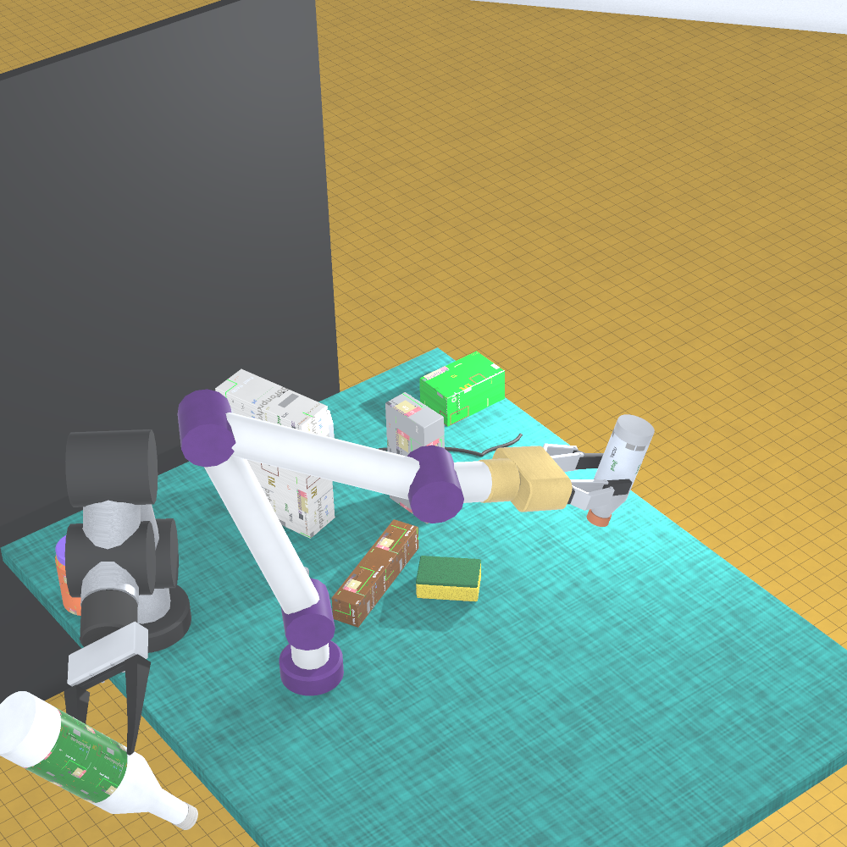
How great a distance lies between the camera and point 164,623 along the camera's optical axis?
8.831 ft

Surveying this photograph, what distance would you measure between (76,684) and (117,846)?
3.103ft

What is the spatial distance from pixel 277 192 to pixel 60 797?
43.06 inches

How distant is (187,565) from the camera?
2.839 metres

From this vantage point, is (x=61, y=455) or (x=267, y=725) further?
(x=61, y=455)

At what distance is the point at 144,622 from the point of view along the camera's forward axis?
8.831 ft

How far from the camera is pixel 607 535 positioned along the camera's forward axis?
2868mm

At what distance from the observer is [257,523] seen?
2.450 m

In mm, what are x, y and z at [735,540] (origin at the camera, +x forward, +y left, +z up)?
(3854, -610, -229)

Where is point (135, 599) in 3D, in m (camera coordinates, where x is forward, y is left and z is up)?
(2.465, 0.359, -0.220)

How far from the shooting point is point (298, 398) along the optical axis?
2.803 metres

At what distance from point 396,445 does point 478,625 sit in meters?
0.307

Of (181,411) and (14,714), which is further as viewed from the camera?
(181,411)

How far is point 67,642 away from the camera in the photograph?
3.518m

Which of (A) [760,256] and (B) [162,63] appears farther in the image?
(A) [760,256]

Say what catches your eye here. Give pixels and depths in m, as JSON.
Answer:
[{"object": "bottle", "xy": [84, 761], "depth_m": 2.247}, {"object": "box", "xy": [462, 388], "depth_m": 3.068}]

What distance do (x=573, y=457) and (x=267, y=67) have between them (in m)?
1.004

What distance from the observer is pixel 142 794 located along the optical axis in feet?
7.585
